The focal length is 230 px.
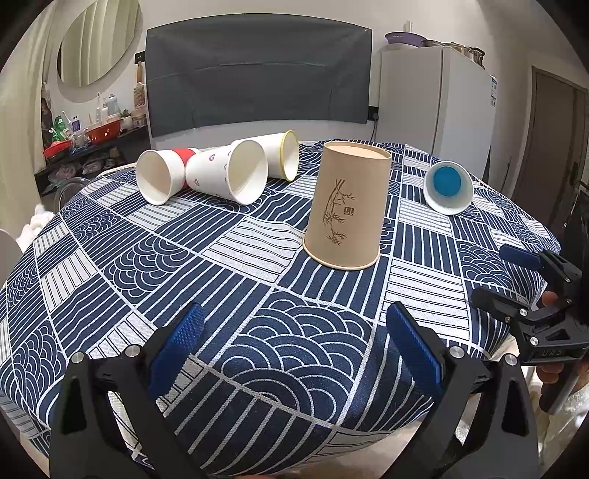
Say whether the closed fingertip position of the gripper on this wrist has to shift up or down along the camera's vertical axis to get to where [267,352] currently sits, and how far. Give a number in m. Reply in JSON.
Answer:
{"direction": "down", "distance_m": 0.027}

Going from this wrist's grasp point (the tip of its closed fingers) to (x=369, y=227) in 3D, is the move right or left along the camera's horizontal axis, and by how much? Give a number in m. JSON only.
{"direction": "right", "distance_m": 0.055}

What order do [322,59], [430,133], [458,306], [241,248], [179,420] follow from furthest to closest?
1. [322,59]
2. [430,133]
3. [241,248]
4. [458,306]
5. [179,420]

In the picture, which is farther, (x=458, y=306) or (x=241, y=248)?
(x=241, y=248)

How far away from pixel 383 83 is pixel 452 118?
50.6cm

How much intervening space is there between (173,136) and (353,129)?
0.963 m

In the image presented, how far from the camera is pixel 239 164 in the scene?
0.812 feet

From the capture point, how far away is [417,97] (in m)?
0.783

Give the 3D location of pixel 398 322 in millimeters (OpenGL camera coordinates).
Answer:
(51, -40, -98)

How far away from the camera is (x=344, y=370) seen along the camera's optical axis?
0.348 feet

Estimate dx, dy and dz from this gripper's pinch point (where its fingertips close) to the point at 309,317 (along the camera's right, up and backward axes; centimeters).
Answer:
(1.0, -1.3, -0.6)

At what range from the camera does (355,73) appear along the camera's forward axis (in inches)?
36.67

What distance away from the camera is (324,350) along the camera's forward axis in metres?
0.117

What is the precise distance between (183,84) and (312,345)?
1158mm

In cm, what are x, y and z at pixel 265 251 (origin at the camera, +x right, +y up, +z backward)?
(-2.4, -0.9, -18.9)

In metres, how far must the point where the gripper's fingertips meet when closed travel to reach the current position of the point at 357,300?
0.047

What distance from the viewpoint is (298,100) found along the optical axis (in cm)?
96.7

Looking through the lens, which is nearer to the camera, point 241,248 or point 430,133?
point 241,248

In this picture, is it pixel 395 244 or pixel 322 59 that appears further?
pixel 322 59

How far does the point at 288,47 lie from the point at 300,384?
1.205m

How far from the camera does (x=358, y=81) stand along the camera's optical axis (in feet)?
3.170

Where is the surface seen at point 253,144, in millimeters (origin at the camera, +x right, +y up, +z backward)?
(-46, 111, -242)

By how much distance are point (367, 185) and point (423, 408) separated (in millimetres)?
141

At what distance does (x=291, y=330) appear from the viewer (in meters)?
0.128

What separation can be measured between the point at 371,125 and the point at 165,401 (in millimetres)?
1402

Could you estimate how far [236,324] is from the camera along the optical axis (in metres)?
0.130

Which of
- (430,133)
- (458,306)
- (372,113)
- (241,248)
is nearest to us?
(458,306)
